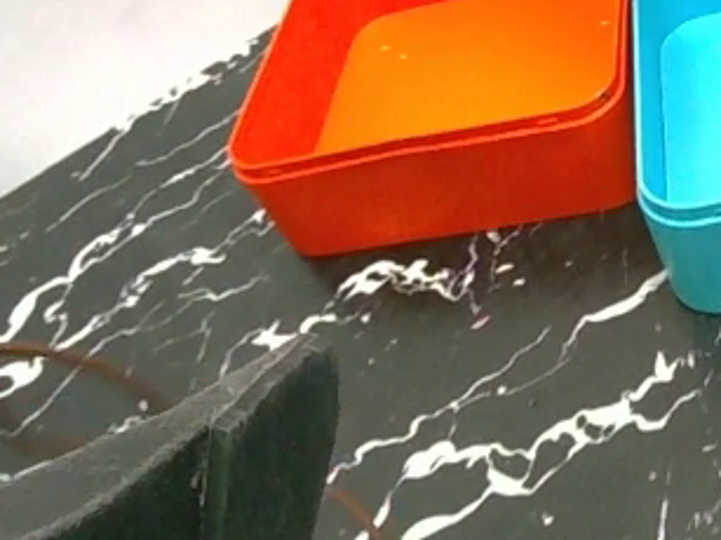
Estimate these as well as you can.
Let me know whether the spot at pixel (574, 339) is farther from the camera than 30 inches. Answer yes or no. no
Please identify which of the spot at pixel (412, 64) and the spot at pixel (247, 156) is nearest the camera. the spot at pixel (247, 156)
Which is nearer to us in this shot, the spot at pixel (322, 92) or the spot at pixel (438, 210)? the spot at pixel (438, 210)
